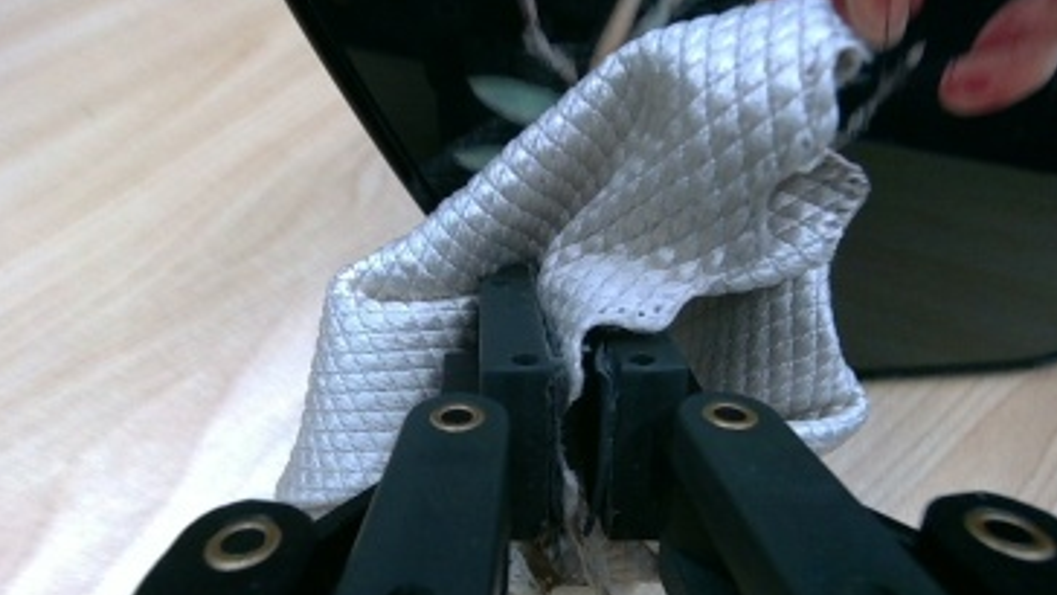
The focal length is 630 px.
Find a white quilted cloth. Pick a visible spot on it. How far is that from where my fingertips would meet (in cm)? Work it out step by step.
Where the fingertips would meet: at (538, 312), depth ≈ 10.8 cm
White quilted cloth: at (675, 195), depth ≈ 8.1 cm
Forward = object depth − fingertip depth = 8.1 − 10.8 = -2.7 cm
Right of the fingertips ≈ 1.6 cm
Down from the fingertips ≈ -1.4 cm
Total distance = √(forward² + right² + down²) = √((-2.7)² + 1.6² + (-1.4)²) = 3.4 cm
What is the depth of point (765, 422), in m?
0.070
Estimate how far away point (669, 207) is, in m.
0.082
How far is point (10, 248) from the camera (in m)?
0.164
